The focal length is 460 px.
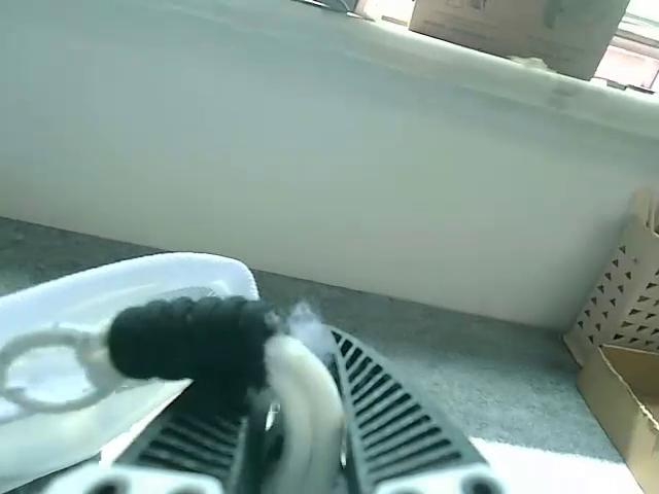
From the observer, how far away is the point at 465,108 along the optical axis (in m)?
0.422

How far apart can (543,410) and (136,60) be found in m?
0.476

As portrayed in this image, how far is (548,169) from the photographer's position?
1.466 feet

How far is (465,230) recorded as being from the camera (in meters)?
0.480

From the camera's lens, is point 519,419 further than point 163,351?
Yes

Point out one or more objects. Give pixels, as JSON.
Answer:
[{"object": "black cord", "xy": [185, 334]}]

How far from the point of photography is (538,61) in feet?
1.422

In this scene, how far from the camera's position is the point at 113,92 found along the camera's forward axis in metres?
0.427

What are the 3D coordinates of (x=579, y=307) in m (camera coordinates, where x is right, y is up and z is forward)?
(0.264, -0.066, 0.515)

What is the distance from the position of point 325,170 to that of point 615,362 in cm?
33.1

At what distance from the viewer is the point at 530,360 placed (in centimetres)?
48.2

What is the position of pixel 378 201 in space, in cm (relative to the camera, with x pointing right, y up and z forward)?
(3.8, 4.7, 46.8)

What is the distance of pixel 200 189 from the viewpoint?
0.469 m

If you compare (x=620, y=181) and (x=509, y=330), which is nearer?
(x=620, y=181)

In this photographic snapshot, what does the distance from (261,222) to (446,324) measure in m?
0.229

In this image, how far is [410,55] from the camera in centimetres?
39.1

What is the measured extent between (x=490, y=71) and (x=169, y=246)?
0.359 meters

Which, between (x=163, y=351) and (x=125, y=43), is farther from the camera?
(x=125, y=43)
